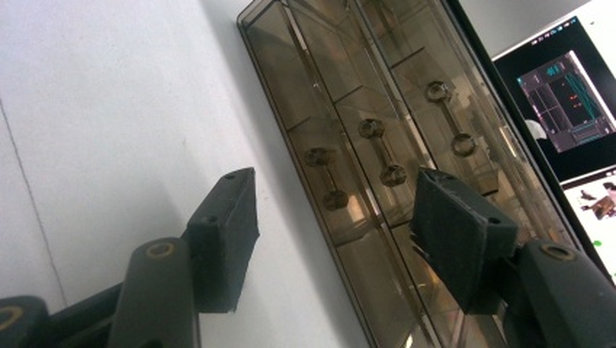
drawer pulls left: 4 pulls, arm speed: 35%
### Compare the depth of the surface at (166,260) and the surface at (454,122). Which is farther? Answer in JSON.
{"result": "surface at (454,122)"}

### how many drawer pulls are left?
There are 4 pulls left.

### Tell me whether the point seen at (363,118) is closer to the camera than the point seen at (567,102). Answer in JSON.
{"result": true}

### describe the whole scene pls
The view is tilted, with a pale surface on the left and a brown-tinted see-through drawer unit running diagonally across the right. Black gripper jaws reach in from the bottom edge. A screen with a dark display shows in the upper right background.

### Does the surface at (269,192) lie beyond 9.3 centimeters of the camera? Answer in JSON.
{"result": true}

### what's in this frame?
A gripper's two dark jaws are open over a white surface, in front of a smoky translucent unit with rows of compartments and round-ended handles.

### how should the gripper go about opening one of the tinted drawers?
Grip its handle gently and pull straight out, since the clear plastic could crack or the unit could slide.

